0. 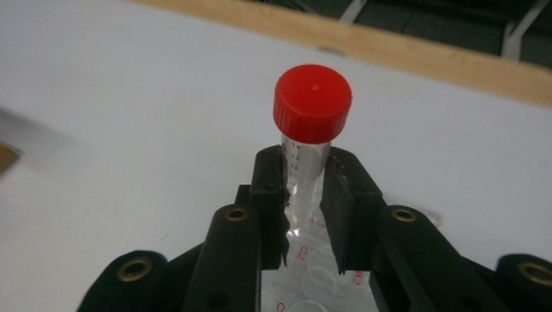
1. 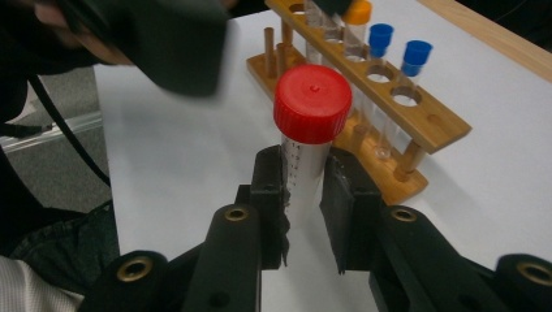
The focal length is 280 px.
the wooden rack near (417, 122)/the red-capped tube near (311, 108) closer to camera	the red-capped tube
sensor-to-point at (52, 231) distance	0.311 metres
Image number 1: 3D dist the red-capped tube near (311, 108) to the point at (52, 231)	0.370 metres
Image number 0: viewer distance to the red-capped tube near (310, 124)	0.060 metres
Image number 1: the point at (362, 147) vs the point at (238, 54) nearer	the point at (362, 147)
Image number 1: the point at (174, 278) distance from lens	0.062 metres
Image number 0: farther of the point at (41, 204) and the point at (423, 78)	the point at (423, 78)
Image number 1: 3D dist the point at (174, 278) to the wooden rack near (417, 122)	0.183 metres
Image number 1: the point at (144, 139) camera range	0.300 metres
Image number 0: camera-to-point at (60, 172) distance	0.227 metres
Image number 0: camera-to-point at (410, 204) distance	0.206 metres
